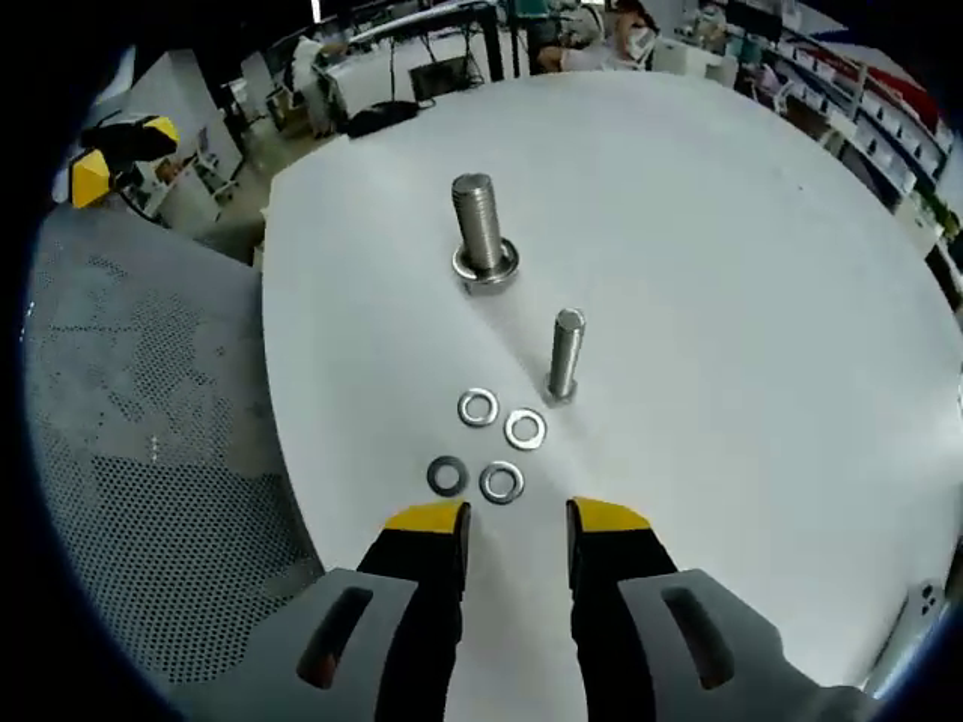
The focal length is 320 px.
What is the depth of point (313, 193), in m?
0.274
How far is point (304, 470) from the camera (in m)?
0.140
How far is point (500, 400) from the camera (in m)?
0.149
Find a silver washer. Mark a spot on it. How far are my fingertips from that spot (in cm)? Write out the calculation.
Where the fingertips would meet: pixel (530, 492), depth ≈ 12.8 cm
Silver washer: pixel (519, 414), depth ≈ 14.4 cm
Ahead = object depth − fingertip depth = 14.4 − 12.8 = 1.6 cm
Right of the fingertips ≈ -0.4 cm
Down from the fingertips ≈ -3.2 cm
Straight-line distance = √(ahead² + right² + down²) = √(1.6² + (-0.4)² + (-3.2)²) = 3.6 cm
